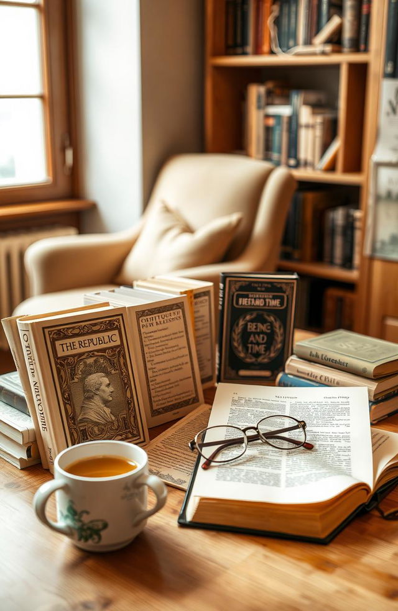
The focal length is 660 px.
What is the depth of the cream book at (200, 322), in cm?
126.3
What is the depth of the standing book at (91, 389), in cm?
94.9
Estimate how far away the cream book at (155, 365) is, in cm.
111.3
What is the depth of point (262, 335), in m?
1.252
